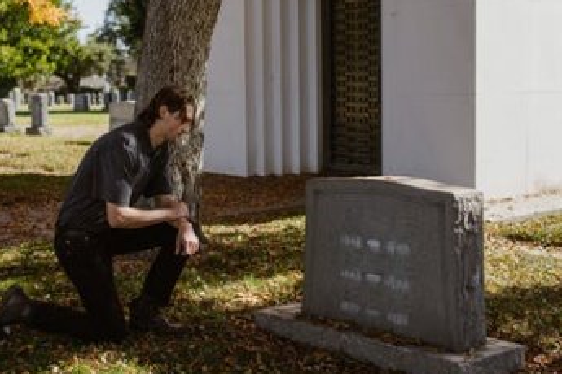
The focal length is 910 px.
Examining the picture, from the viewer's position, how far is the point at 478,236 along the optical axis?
499 cm

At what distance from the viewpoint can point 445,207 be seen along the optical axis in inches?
193

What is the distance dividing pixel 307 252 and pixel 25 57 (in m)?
48.0

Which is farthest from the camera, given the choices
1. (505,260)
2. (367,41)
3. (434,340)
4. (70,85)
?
(70,85)

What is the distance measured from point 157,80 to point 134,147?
2.49 metres

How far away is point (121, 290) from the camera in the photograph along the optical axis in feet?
22.7

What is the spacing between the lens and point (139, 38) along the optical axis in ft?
142

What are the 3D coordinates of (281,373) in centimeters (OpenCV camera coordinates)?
(0, 104, 510)

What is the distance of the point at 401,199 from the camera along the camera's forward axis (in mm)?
5157

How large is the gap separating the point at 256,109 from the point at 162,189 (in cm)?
872

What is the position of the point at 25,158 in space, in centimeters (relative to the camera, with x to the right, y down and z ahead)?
(-507, -56, 1775)

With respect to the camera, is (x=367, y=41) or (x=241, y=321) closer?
(x=241, y=321)

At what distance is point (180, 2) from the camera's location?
757 centimetres

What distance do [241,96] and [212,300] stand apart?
25.9 feet

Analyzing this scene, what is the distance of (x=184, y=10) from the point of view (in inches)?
298

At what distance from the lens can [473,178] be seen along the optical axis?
11.1 meters

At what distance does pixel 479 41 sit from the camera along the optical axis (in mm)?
10982

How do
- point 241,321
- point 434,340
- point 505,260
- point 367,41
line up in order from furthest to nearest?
1. point 367,41
2. point 505,260
3. point 241,321
4. point 434,340

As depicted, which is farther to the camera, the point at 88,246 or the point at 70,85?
the point at 70,85

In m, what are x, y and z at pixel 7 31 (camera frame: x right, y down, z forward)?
(-15.45, -8.78, 50.37)

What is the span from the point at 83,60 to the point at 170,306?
174 ft

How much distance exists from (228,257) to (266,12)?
22.8ft

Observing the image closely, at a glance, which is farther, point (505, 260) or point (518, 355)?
point (505, 260)
